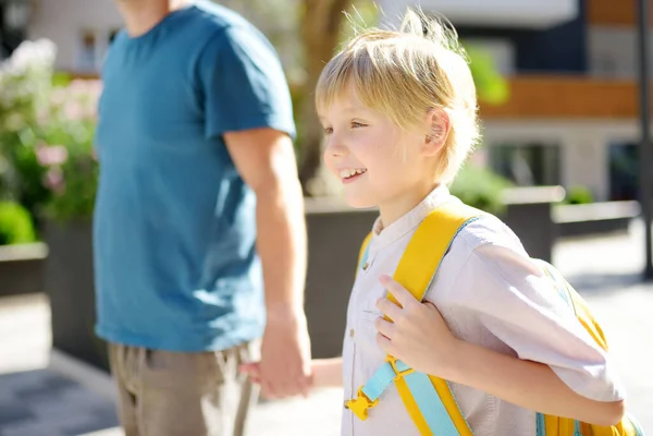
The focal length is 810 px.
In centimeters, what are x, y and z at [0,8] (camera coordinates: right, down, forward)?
(-790, -508, 1966)

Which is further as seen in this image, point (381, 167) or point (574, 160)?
point (574, 160)

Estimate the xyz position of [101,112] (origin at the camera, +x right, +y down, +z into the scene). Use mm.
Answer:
(-607, -284, 2189)

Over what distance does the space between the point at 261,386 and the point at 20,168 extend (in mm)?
11308

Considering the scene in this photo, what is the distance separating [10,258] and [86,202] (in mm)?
3977

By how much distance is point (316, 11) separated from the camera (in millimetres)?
8070

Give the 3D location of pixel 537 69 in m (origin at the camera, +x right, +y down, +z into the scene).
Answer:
(8.35, -5.89, 32.16)

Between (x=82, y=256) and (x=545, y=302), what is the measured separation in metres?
5.59

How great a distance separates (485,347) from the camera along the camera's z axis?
1300 millimetres

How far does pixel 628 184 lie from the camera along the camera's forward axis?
101ft

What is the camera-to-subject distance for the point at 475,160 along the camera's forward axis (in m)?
9.74

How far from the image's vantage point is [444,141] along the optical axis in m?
1.42

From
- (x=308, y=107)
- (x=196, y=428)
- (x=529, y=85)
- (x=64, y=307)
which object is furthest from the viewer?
(x=529, y=85)

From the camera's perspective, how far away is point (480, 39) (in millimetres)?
30531

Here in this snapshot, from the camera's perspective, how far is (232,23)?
199 centimetres

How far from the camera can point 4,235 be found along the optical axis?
10547 millimetres

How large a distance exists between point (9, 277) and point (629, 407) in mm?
7743

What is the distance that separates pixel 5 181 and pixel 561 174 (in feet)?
72.2

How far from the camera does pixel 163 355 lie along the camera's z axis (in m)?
1.96

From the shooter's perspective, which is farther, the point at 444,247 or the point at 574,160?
the point at 574,160

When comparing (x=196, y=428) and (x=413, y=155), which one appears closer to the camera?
(x=413, y=155)

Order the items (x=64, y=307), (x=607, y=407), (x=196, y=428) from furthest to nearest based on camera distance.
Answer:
(x=64, y=307) > (x=196, y=428) > (x=607, y=407)

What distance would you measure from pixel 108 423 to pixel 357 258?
84.7 inches
